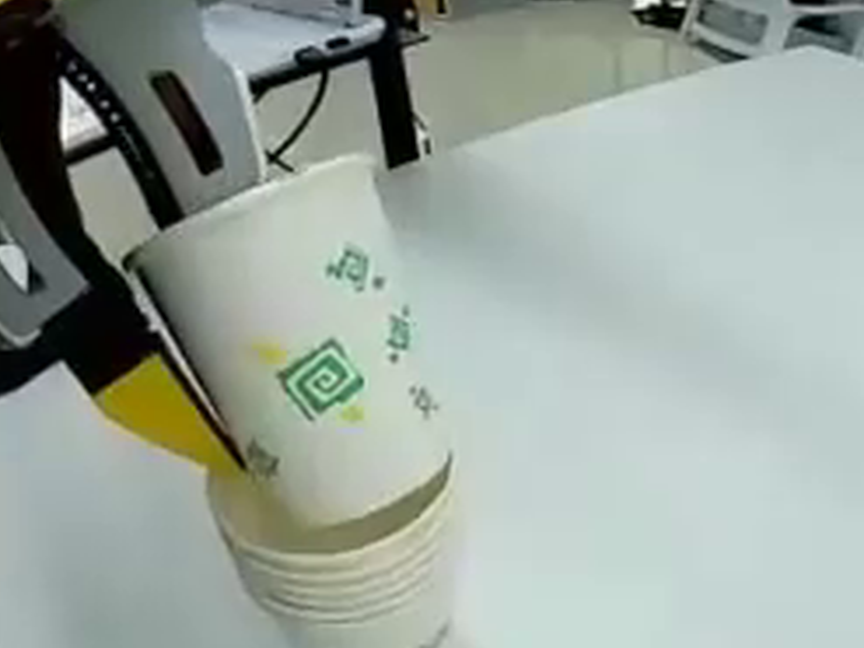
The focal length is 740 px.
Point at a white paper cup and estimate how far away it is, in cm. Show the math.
Pixel: (281, 295)
Edge pixels: (243, 193), (378, 508)
Size in the image = sqrt((378 - 243)^2 + (508 - 193)^2) = 343 px
Real size: about 8.4 cm
Depth = focal length * real size / size in the image = 740 * 8.4 / 343 = 18.1 cm
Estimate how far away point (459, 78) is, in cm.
337.9
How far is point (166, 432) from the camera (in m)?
0.184
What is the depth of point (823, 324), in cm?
40.1
